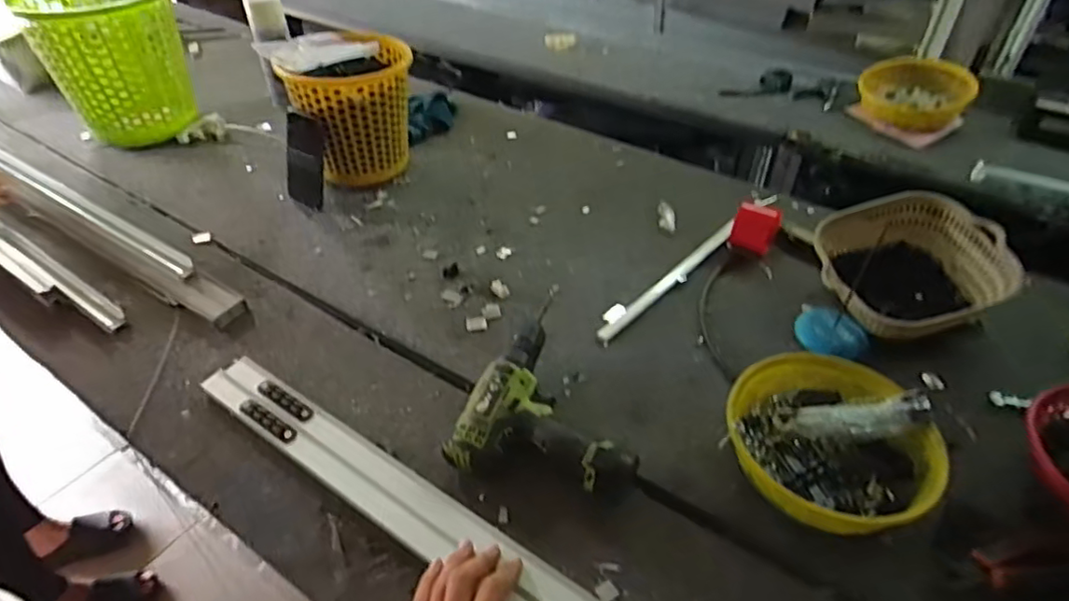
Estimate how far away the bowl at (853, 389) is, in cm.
60.8
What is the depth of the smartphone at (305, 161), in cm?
98.1
